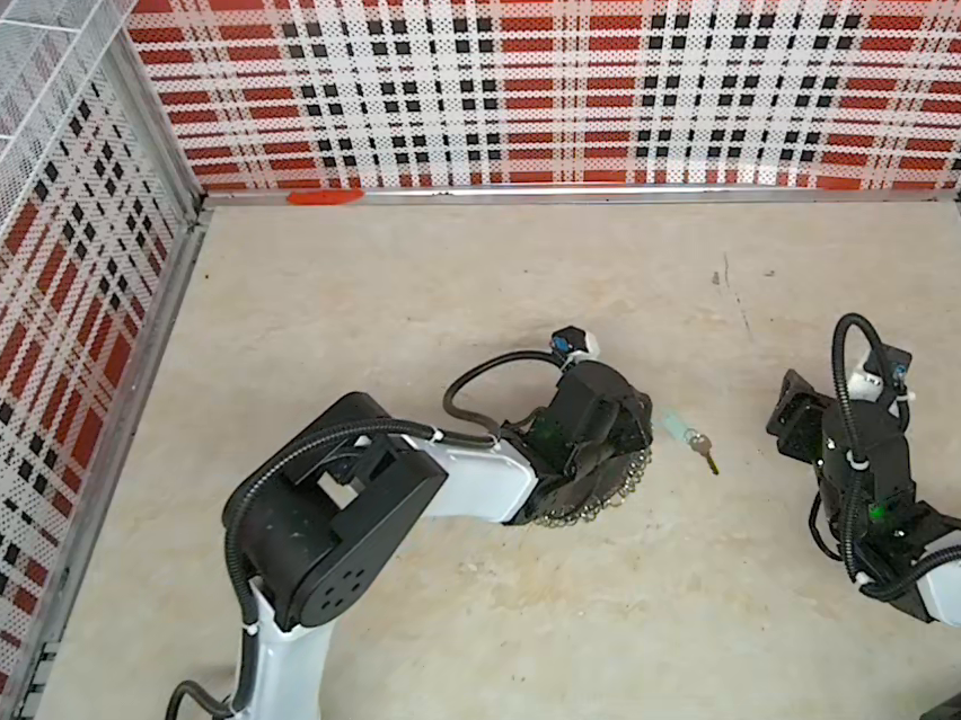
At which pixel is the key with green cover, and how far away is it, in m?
(697, 442), 0.979 m
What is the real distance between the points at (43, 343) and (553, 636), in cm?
65.4
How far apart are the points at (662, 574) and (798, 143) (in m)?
0.68
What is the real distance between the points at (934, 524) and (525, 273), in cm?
62.9
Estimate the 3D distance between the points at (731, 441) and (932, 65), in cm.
58.5
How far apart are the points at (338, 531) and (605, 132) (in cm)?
84.4
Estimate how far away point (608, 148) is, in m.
1.26
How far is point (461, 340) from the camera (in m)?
1.08
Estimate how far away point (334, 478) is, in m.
0.57
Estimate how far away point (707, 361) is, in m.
1.06
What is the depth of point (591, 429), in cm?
77.2
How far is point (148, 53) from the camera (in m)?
1.09
